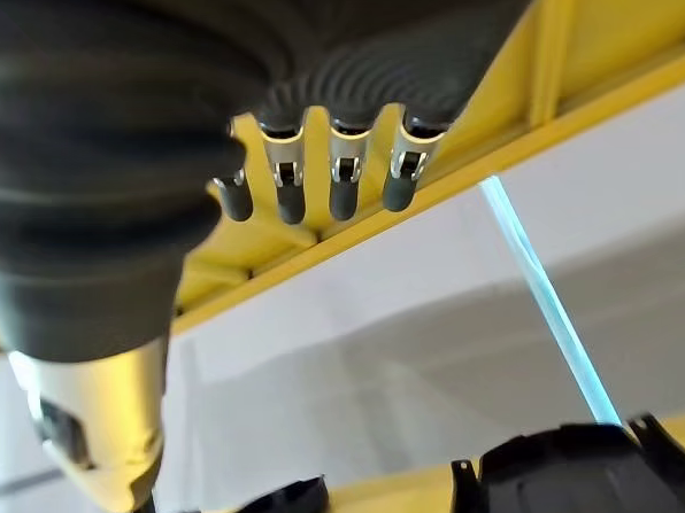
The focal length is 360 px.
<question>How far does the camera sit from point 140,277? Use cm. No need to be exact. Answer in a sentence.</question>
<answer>The camera is 6 centimetres from point 140,277.</answer>
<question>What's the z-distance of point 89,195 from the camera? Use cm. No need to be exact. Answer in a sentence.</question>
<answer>It's roughly 5 centimetres from the lens.</answer>
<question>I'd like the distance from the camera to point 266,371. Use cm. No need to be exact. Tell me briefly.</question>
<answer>About 89 centimetres from the camera.</answer>
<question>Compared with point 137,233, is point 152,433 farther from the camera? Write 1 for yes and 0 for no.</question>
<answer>1</answer>
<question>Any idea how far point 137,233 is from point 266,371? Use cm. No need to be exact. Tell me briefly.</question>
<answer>About 89 centimetres, straight-line.</answer>
